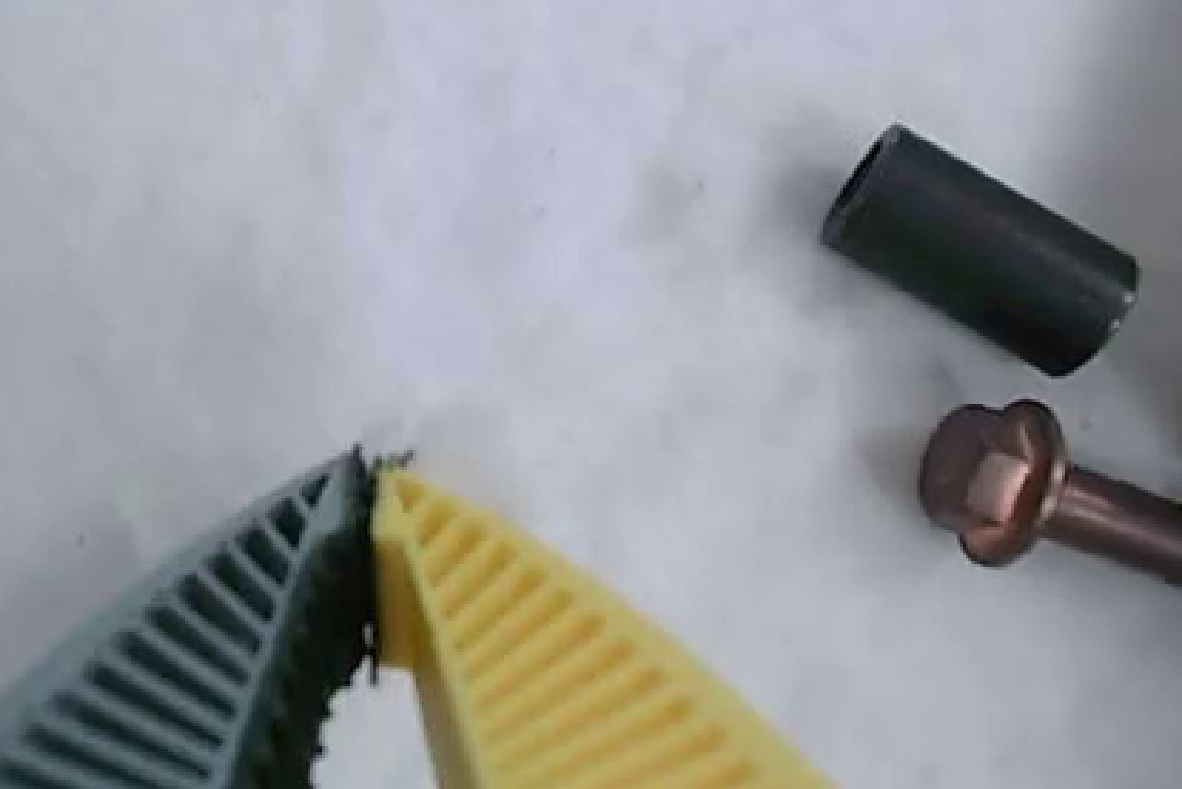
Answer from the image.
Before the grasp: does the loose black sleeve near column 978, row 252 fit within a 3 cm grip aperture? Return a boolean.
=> true
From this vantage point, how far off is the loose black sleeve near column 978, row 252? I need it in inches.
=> 6.1 in
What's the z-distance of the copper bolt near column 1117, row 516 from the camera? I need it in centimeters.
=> 15.2 cm
